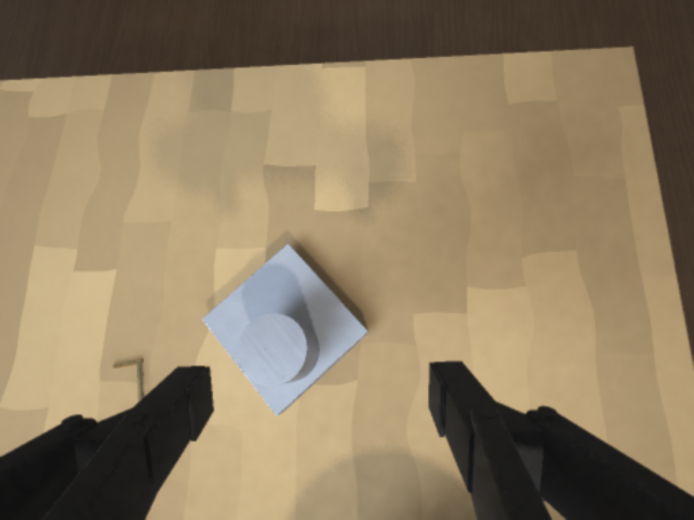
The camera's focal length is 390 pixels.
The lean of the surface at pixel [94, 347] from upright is 90 degrees.
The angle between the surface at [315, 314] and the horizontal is 0 degrees.
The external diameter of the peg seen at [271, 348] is 0.04 m.
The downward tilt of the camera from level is 74 degrees.
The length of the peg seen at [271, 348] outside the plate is 0.04 m.
